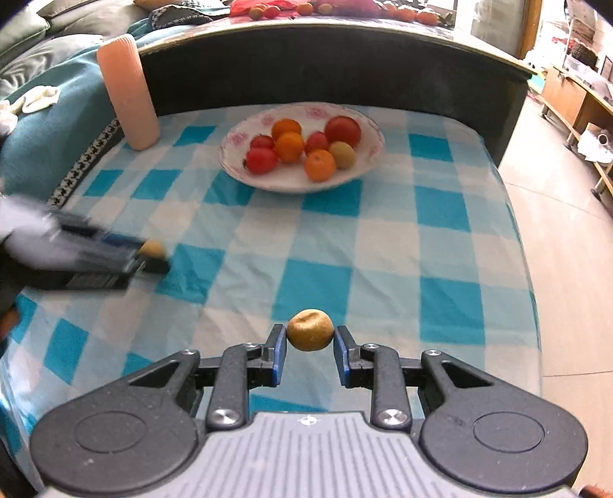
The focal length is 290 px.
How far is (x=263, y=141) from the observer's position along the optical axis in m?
0.296

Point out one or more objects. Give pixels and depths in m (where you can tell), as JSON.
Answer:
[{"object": "tall ribbed pink cylinder", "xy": [128, 92], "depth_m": 0.283}, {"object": "tiled floor", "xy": [567, 238]}, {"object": "flowered plate", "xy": [286, 181]}]

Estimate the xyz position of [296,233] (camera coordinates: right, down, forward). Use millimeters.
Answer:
(-10, -29, 257)

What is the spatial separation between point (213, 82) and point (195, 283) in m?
0.345

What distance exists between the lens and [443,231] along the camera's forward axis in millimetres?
247

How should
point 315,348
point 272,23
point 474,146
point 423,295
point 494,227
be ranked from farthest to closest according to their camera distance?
point 474,146, point 272,23, point 494,227, point 423,295, point 315,348

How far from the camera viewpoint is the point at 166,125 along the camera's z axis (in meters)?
0.409

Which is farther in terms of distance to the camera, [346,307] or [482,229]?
[482,229]

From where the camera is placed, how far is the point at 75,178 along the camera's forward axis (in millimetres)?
315

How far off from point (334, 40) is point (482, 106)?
0.234 metres

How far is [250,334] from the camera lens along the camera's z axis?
207mm

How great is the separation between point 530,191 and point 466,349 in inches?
34.91

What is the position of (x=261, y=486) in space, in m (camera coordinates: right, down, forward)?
(-0.008, 0.038, 0.038)

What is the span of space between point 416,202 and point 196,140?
0.312 meters

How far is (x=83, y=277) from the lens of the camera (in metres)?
0.117

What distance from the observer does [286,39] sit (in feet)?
0.975

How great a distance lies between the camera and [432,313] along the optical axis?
205 millimetres

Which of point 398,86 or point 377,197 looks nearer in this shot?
point 377,197
